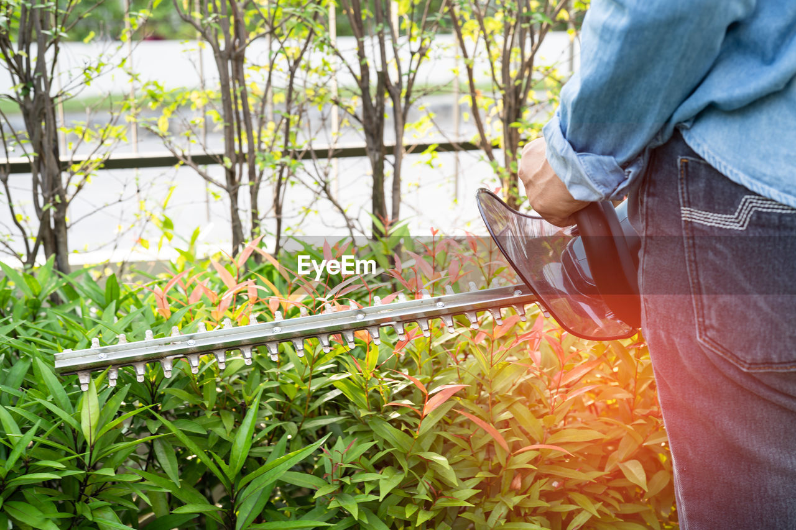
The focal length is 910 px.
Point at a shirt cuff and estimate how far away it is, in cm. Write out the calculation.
Position in the image: (587, 168)
Edge pixels: (542, 133), (625, 192)
Apparent size = √((625 - 542)² + (192 - 133)²) = 102 px
Physical size ≈ 9.5 cm
Distance from the camera = focal length × physical size / apparent size = 910 × 9.5 / 102 = 84.8 cm
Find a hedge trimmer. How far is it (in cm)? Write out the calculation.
Position in the image: (528, 245)
Edge pixels: (63, 373), (636, 257)
Apparent size = √((636 - 63)² + (373 - 257)²) = 585 px
Physical size ≈ 67.3 cm
Distance from the camera = focal length × physical size / apparent size = 910 × 67.3 / 585 = 104.7 cm
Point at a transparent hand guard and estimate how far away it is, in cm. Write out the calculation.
Position in the image: (549, 269)
Edge pixels: (479, 190), (611, 338)
Apparent size = √((611 - 479)² + (338 - 190)²) = 198 px
Physical size ≈ 22.6 cm
Distance from the camera = focal length × physical size / apparent size = 910 × 22.6 / 198 = 103.9 cm
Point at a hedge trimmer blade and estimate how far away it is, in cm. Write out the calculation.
Position in the image: (290, 330)
Edge pixels: (55, 366), (532, 294)
Apparent size = √((532 - 55)² + (366 - 294)²) = 482 px
Physical size ≈ 57.6 cm
Distance from the camera = focal length × physical size / apparent size = 910 × 57.6 / 482 = 108.7 cm
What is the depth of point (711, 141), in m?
0.80
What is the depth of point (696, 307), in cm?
82.1
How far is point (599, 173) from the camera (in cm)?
83.5
